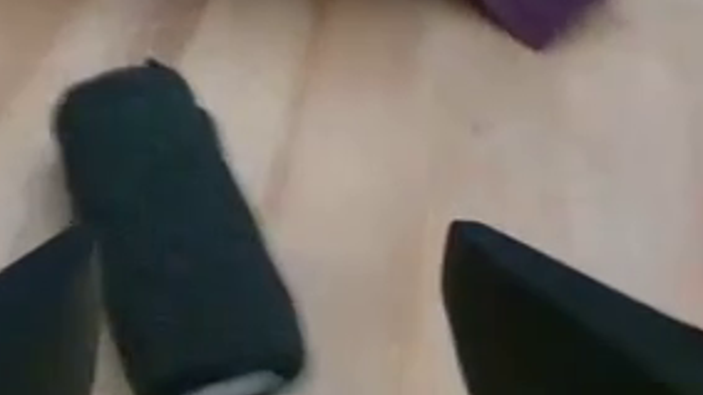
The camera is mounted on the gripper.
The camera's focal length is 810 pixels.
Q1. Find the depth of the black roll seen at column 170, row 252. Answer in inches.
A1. 7.6 inches

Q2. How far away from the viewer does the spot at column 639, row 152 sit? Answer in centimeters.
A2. 31.2 centimeters

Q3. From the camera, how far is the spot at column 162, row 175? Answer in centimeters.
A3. 20.7 centimeters

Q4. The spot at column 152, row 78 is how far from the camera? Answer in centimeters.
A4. 22.9 centimeters

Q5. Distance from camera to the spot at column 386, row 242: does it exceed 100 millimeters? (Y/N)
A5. Y

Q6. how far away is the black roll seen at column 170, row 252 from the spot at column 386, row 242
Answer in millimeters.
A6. 80 millimeters

